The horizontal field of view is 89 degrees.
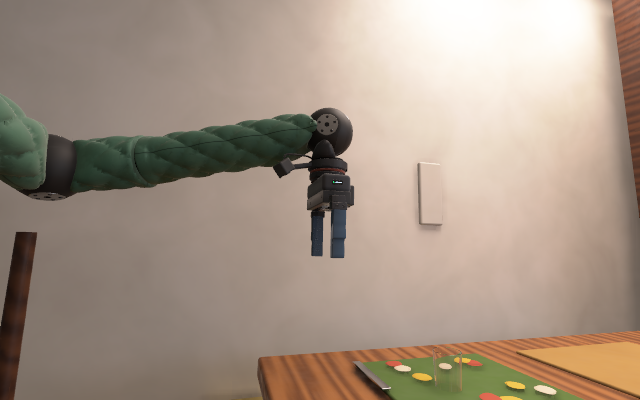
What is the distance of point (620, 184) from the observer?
1.927 m

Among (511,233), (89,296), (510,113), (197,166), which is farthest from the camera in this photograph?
(510,113)

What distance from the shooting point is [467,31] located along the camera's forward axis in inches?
69.62

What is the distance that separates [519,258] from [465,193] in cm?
44.0

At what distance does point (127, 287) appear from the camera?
1165mm

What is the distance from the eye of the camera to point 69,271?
1125mm

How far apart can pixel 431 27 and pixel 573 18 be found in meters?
1.060

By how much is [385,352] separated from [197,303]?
69.9 centimetres

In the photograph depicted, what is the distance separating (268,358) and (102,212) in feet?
2.602

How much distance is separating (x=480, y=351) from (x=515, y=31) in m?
1.772

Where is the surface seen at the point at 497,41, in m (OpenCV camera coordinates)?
(0.991, -0.885, 1.818)

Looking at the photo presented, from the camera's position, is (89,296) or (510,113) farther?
(510,113)

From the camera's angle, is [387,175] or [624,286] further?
[624,286]

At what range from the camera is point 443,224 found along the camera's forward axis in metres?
1.558

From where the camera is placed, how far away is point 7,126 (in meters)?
0.421

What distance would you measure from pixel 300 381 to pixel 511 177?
1.506 m

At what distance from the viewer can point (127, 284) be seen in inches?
45.93

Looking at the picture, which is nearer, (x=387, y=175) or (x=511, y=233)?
(x=387, y=175)

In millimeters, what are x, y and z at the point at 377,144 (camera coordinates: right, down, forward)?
(269, -259, 1521)

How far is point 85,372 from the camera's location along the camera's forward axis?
109.7cm

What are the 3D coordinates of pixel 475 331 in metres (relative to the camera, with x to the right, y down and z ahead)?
(0.728, 0.616, 1.525)

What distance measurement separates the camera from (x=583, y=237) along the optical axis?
1.790 meters

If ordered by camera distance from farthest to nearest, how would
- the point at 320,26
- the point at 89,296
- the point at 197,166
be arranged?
1. the point at 320,26
2. the point at 89,296
3. the point at 197,166
